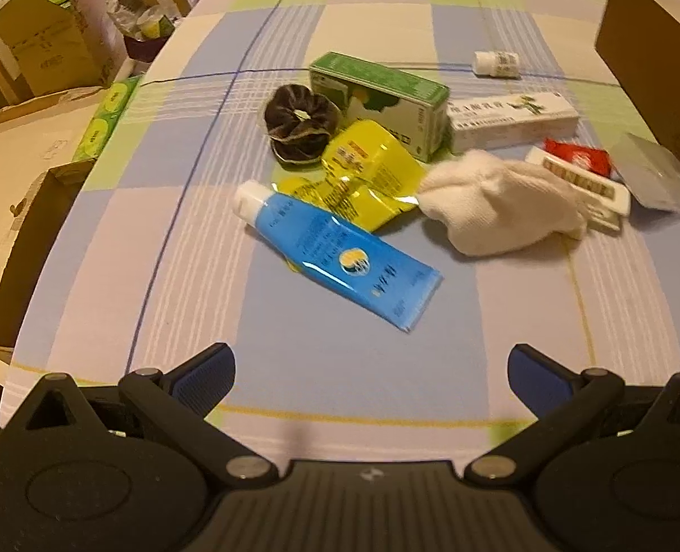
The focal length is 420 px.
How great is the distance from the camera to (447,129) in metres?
0.31

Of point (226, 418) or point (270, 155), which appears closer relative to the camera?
point (226, 418)

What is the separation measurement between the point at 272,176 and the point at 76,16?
1.02m

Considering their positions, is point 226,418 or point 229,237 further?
point 229,237

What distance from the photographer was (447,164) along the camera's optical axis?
246 millimetres

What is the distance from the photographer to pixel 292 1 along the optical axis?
0.50 m

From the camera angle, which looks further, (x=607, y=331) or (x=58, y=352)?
(x=58, y=352)

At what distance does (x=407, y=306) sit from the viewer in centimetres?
24.8

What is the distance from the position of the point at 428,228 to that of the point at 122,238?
9.21 inches

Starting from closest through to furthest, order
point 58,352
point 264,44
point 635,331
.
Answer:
point 635,331 → point 58,352 → point 264,44

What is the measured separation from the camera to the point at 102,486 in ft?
0.17

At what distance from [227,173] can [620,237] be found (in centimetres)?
31.5

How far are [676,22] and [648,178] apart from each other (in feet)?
0.57

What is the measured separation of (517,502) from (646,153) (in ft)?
1.11

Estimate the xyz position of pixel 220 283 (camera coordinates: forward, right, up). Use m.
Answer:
(0.272, -0.080, -0.005)

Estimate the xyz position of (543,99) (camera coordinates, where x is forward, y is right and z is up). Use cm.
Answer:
(31.5, 17.9, 15.6)

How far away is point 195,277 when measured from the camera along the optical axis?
276 mm

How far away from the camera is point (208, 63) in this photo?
0.43 metres

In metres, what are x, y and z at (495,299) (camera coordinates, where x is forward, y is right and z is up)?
(0.250, 0.097, -0.015)

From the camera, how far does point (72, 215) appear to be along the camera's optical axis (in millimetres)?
319

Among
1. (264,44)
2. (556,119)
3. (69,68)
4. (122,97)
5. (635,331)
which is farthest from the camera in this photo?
(69,68)

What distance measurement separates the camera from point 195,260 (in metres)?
0.28

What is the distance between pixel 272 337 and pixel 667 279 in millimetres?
283
